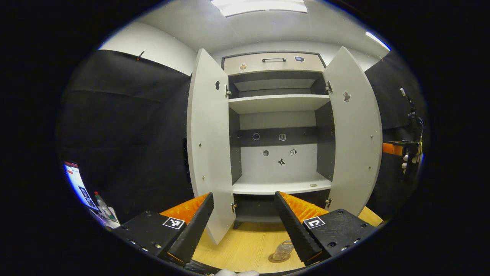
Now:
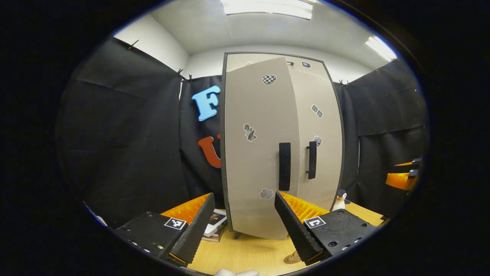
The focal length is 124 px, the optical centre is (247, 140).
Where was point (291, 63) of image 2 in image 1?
[284, 60]
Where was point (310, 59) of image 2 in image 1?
[304, 53]
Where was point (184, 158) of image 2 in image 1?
hidden
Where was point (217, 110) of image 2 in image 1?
hidden
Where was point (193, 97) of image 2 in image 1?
hidden
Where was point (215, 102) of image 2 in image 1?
hidden
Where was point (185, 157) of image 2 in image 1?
hidden
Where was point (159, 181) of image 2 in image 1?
[174, 173]
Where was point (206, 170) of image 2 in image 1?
hidden
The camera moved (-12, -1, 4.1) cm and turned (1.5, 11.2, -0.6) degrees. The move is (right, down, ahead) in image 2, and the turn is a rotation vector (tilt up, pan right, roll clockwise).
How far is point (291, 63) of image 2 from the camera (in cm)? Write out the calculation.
Match in image 1: (284, 60)
Lens distortion: too large to triangulate
Depth ≈ 43.6 cm
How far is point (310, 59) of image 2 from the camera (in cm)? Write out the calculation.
Match in image 1: (304, 53)
Lens distortion: too large to triangulate
Depth ≈ 44.0 cm
